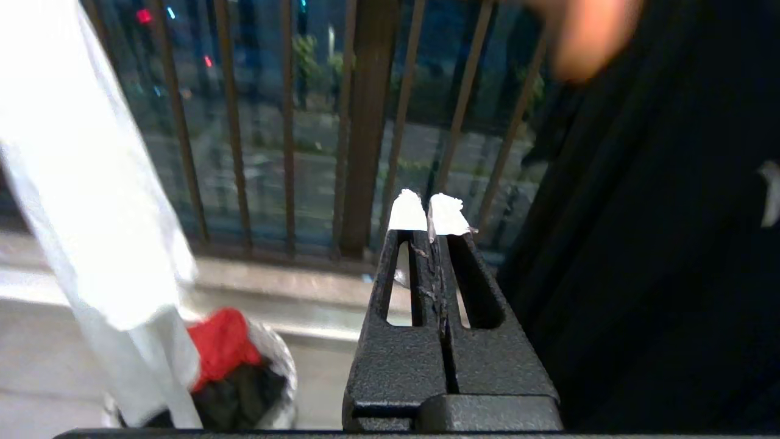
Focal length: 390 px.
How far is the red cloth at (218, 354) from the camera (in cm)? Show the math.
True size ≈ 13.1 cm
Edge pixels: (204, 320), (227, 374)
Apparent size = √((227 − 204)² + (374 − 320)²) = 59 px
Distance = focal length × true size ÷ apparent size = 390 × 13.1 ÷ 59 = 86.6 cm
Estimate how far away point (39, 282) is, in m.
1.159
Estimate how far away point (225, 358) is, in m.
0.852
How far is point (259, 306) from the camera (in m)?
1.115
